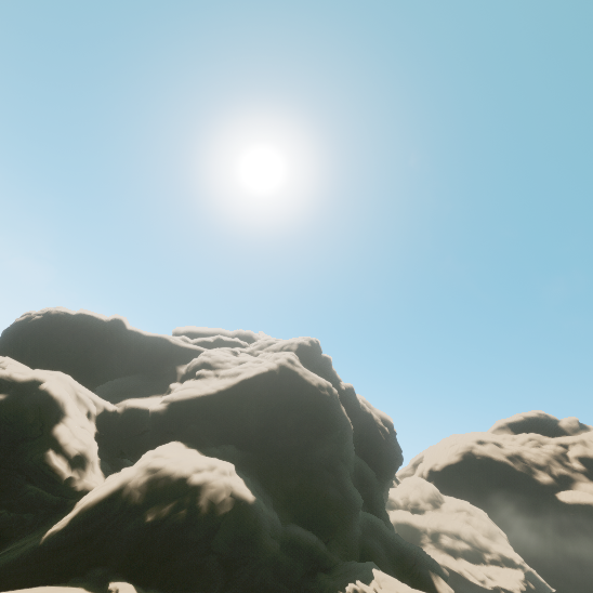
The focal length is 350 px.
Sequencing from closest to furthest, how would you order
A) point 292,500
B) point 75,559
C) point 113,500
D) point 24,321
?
1. point 75,559
2. point 113,500
3. point 292,500
4. point 24,321

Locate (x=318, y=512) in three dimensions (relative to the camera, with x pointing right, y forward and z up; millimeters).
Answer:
(2075, 31800, -19942)

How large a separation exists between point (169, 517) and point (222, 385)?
17.4 meters

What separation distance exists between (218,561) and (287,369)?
2378cm

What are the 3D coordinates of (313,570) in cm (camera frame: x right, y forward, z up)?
(136, 2746, -2184)

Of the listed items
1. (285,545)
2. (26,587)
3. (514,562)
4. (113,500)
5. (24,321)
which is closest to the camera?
(26,587)

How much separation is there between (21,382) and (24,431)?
418cm

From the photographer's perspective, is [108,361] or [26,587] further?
[108,361]

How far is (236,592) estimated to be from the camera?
21822 millimetres

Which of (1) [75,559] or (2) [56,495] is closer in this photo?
(1) [75,559]

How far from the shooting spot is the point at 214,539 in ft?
72.2

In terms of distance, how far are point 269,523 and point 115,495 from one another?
36.7 ft

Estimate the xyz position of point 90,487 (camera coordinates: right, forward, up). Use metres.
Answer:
(-14.17, 24.32, -13.25)

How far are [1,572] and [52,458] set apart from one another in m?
5.42

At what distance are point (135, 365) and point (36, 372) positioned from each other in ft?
74.9

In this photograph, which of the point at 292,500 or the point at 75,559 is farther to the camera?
the point at 292,500

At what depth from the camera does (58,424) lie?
23.7 meters

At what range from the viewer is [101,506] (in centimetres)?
2158

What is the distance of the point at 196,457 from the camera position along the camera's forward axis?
2651 centimetres

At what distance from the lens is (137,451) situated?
101 ft

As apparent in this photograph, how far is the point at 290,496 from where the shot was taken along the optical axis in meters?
34.1

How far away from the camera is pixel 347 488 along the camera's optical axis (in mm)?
36812

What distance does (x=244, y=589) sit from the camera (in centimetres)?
2253
